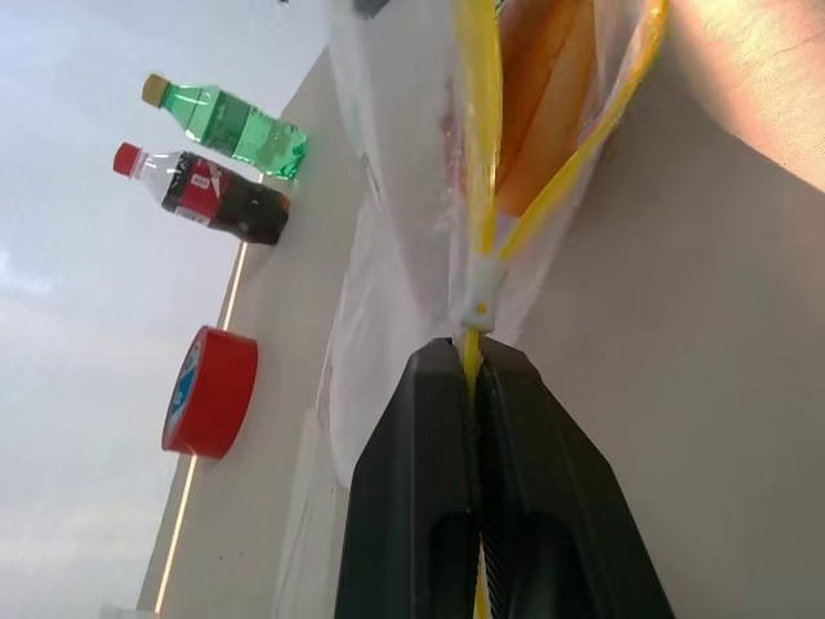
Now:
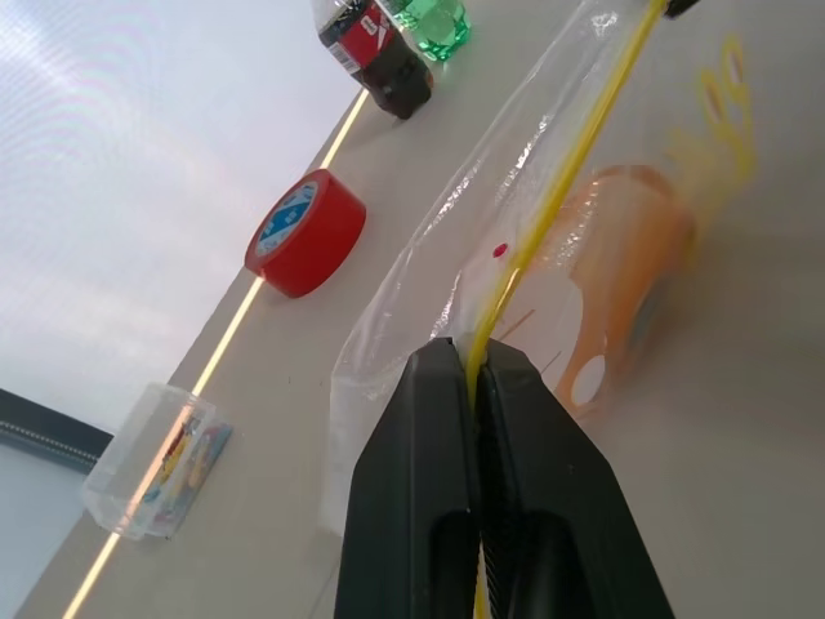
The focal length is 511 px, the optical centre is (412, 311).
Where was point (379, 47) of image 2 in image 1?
[218, 194]
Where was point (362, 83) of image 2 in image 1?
[220, 229]
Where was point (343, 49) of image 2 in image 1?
[187, 209]
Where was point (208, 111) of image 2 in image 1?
[116, 295]
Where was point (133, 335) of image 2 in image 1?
[112, 537]
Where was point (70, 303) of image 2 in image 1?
[36, 532]
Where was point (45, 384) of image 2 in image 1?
out of view
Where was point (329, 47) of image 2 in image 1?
[174, 212]
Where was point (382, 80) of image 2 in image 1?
[234, 220]
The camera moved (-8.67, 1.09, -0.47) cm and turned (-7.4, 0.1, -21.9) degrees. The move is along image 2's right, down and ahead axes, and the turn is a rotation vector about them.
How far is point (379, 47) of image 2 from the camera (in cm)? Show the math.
In image 1: (218, 194)
Lens distortion: small
With the camera's turn undone = (218, 194) rotated by (7.4, -0.1, 21.9) degrees = (281, 55)
Disparity in x = 281 - 379 = -98 px
Pixels from centre = 281 - 412 = -131 px
Depth = (focal length * move right - pixels from centre * move ahead) / disparity = (511 * (-8.67) - (-131) * (-0.47)) / (-98) = (-4430.37 - 61.57) / (-98) = -4491.94 / (-98) = 45.8 cm
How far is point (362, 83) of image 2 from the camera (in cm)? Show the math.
In image 1: (220, 229)
Lens distortion: small
With the camera's turn undone = (220, 229) rotated by (7.4, -0.1, 21.9) degrees = (271, 91)
Disparity in x = 271 - 362 = -91 px
Pixels from centre = 271 - 412 = -141 px
Depth = (focal length * move right - pixels from centre * move ahead) / disparity = (511 * (-8.67) - (-141) * (-0.47)) / (-91) = (-4430.37 - 66.27) / (-91) = -4496.64 / (-91) = 49.4 cm
